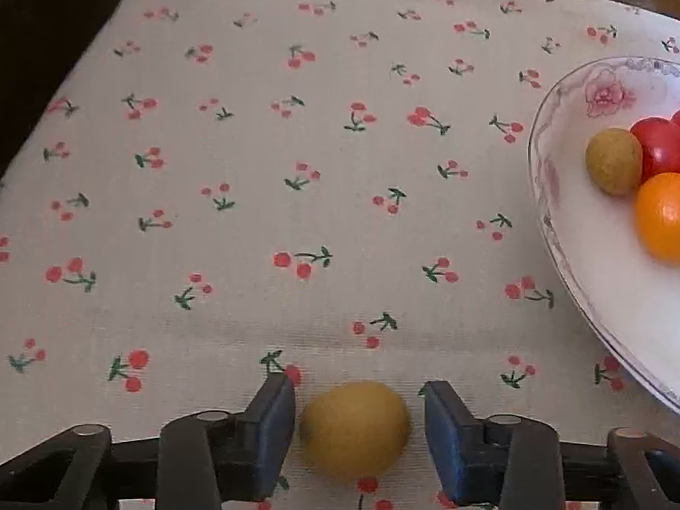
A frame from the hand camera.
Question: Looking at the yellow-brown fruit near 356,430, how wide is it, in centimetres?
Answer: 3.1

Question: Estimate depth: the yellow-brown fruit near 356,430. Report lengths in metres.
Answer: 0.143

